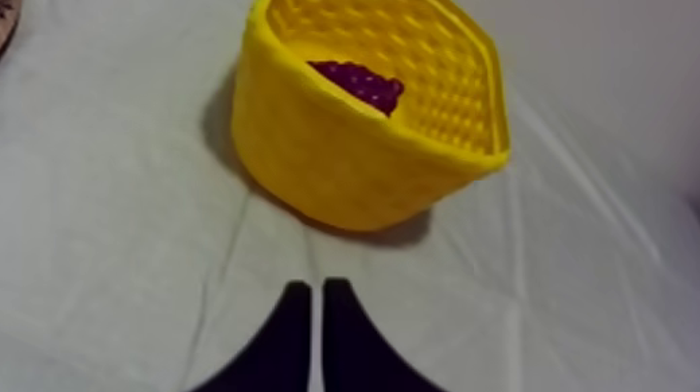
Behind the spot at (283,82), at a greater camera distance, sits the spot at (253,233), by 51 mm.
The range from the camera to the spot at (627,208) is 605 mm.
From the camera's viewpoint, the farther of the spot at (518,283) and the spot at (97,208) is the spot at (518,283).
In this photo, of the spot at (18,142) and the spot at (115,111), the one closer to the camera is the spot at (18,142).
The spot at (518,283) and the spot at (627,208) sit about 294 mm from each other.
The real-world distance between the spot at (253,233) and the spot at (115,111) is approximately 122 mm.
